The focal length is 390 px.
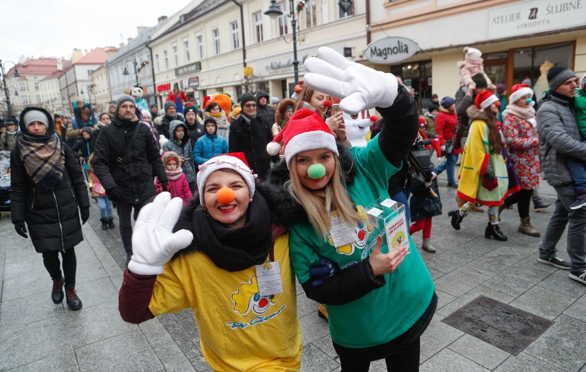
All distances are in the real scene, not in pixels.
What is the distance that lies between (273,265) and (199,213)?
392 mm

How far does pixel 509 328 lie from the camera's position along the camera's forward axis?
301 centimetres

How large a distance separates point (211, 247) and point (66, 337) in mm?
2588

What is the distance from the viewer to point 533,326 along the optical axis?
9.85ft

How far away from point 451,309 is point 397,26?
12.6m

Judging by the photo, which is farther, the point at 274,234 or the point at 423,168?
the point at 423,168

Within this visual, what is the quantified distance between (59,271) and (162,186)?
1.51 m

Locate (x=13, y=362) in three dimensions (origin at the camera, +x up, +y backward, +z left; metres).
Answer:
(-1.37, -2.99, 2.17)

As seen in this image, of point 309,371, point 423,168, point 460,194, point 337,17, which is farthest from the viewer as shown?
point 337,17

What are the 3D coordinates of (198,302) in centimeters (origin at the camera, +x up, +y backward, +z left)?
(-50, -165, 41)

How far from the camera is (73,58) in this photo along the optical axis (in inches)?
2968

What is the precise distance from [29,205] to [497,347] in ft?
13.7

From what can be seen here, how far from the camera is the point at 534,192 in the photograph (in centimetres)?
590

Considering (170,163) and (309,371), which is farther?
(170,163)

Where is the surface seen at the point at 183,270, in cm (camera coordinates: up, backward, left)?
(-35, -161, 46)

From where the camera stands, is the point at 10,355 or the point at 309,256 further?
the point at 10,355

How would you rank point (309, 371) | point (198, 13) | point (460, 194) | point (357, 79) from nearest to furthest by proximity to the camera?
point (357, 79)
point (309, 371)
point (460, 194)
point (198, 13)

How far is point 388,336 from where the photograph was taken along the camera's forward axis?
177 centimetres

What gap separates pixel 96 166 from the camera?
14.0 feet

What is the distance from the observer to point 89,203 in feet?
13.3

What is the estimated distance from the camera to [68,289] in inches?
151

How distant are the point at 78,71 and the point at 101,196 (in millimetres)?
75787

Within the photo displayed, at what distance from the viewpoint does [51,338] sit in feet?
10.8
